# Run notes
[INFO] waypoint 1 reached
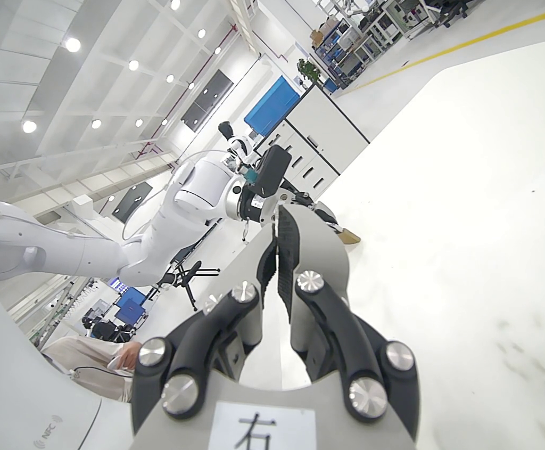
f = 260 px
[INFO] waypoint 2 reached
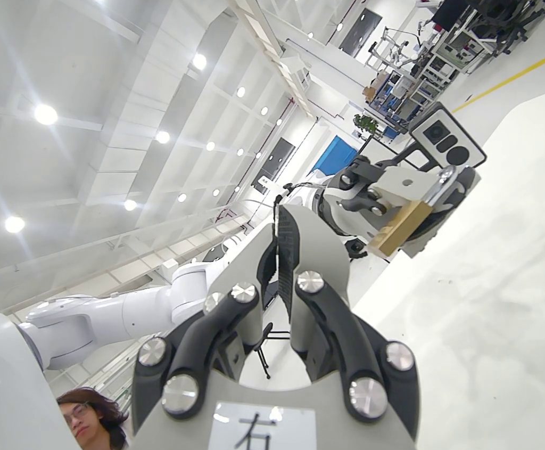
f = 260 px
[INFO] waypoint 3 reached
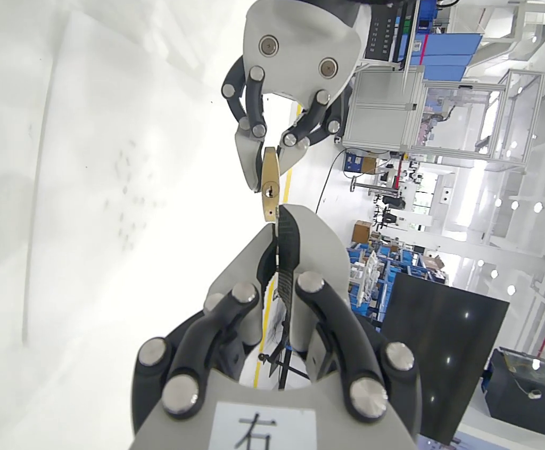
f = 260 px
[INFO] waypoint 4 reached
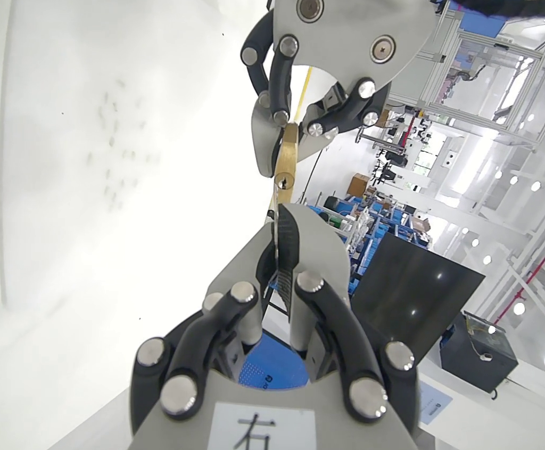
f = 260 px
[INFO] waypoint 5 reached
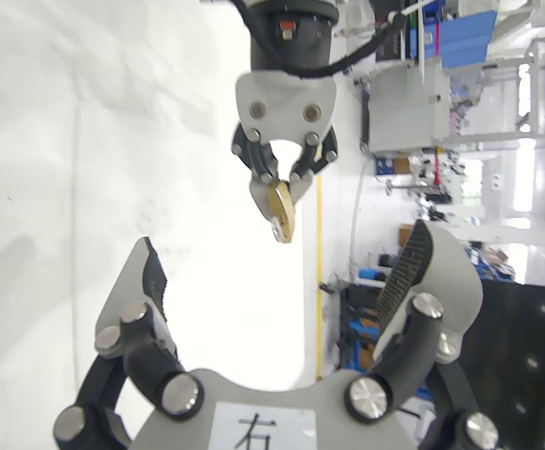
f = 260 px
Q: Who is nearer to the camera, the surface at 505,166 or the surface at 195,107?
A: surface at 195,107
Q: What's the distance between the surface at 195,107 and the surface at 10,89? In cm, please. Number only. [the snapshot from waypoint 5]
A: 20
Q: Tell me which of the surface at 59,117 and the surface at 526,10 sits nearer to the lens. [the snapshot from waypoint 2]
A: surface at 59,117
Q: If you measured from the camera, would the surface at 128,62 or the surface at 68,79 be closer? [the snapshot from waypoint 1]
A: surface at 68,79
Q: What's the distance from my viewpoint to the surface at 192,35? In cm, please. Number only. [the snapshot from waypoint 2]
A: 305
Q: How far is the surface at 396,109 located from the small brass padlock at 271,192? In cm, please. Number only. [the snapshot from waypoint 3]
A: 341
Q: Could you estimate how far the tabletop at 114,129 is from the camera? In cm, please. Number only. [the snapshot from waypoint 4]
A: 22
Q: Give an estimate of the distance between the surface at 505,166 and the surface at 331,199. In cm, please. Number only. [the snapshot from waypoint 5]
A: 525
